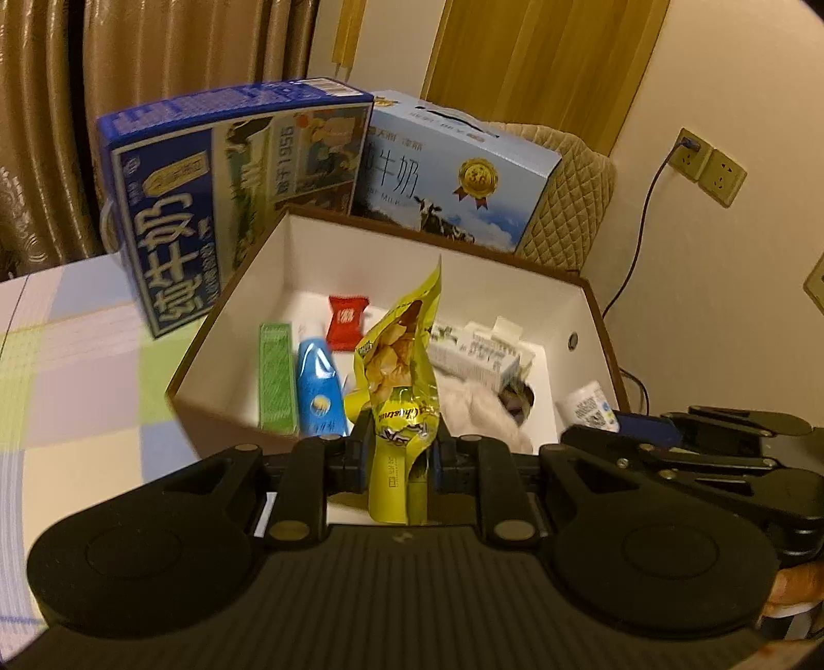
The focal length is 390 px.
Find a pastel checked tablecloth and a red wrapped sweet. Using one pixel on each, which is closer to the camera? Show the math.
Pastel checked tablecloth: pixel (78, 371), depth ≈ 29.9 cm
Red wrapped sweet: pixel (349, 322), depth ≈ 40.4 cm
Comparison: 29.9 < 40.4
Closer to the camera: pastel checked tablecloth
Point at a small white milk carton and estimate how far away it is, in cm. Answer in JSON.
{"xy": [474, 356], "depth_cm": 36.6}
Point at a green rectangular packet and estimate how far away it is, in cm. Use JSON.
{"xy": [277, 377], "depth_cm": 30.0}
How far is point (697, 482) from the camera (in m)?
0.106
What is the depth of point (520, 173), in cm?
37.4
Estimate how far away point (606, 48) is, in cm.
50.8
